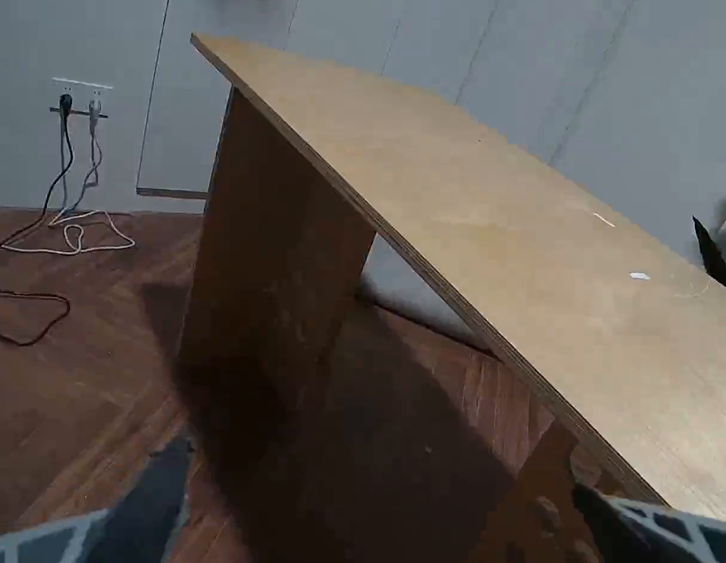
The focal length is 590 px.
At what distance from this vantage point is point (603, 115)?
2.100 m

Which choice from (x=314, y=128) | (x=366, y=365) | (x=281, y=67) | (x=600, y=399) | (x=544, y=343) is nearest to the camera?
(x=600, y=399)

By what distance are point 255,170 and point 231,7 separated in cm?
84.6

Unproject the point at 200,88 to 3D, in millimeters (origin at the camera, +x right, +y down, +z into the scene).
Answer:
(-530, -631, 1921)

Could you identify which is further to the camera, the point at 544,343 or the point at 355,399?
the point at 355,399

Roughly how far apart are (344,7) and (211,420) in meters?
1.440

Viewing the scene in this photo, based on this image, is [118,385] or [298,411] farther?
[298,411]

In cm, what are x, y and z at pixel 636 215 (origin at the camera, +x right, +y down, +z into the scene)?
(95.6, -24.4, 198.1)

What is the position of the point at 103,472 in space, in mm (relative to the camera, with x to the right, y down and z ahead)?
(-511, 367, 1099)

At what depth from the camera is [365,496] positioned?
4.135ft

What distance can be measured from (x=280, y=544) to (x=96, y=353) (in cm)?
65.9

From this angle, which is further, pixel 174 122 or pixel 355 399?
pixel 174 122

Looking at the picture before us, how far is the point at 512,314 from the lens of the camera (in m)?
0.508

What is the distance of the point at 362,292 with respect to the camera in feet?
6.798

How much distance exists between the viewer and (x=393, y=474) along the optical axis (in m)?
1.349

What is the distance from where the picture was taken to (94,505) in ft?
3.377

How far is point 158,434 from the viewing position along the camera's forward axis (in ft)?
4.036

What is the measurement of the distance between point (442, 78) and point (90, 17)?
4.282ft

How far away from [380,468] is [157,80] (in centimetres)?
136.6

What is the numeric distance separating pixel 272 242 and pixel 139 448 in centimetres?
54.9

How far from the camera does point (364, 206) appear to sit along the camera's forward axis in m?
0.633

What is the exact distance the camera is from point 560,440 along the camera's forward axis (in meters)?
0.765

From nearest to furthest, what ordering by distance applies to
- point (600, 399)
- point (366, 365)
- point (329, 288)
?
point (600, 399) → point (329, 288) → point (366, 365)
